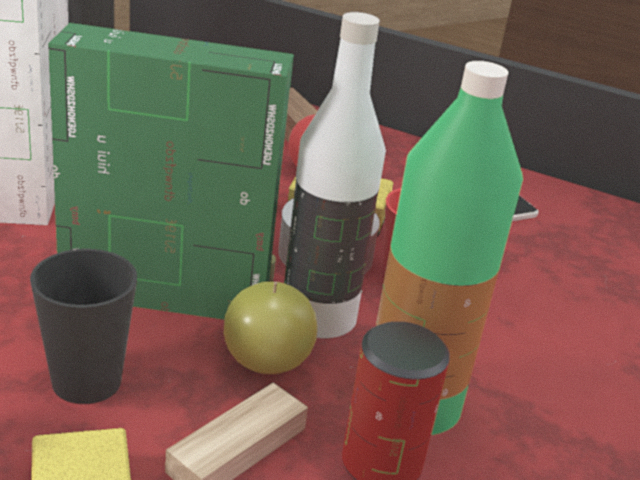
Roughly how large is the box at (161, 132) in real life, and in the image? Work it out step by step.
True size ≈ 25.9 cm
Opposite edges: (143, 307), (172, 37)
Size in the image = √((172 − 143)² + (307 − 37)²) = 272 px
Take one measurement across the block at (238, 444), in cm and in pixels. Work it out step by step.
True size ≈ 4.6 cm
Opposite edges: (221, 415), (251, 464)
Size in the image = √((251 − 221)² + (464 − 415)²) = 57 px
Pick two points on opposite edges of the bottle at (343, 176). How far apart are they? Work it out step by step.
True size ≈ 7.3 cm
Opposite edges: (297, 168), (379, 182)
Size in the image = √((379 − 297)² + (182 − 168)²) = 83 px
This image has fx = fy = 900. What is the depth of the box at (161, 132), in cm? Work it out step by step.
Depth = focal length × true size / size in the image = 900 × 25.9 / 272 = 85.7 cm
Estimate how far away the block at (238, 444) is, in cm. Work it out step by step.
Depth = focal length × true size / size in the image = 900 × 4.6 / 57 = 72.6 cm
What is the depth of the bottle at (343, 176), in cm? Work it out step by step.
Depth = focal length × true size / size in the image = 900 × 7.3 / 83 = 79.2 cm
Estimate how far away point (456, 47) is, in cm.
125.7
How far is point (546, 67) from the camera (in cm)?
287.2
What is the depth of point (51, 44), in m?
0.735
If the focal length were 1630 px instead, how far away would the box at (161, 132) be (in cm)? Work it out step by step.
Depth = focal length × true size / size in the image = 1630 × 25.9 / 272 = 155.2 cm
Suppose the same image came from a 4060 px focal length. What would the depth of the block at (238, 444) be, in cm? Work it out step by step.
Depth = focal length × true size / size in the image = 4060 × 4.6 / 57 = 327.6 cm
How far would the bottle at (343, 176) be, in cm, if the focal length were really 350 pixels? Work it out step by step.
Depth = focal length × true size / size in the image = 350 × 7.3 / 83 = 30.8 cm
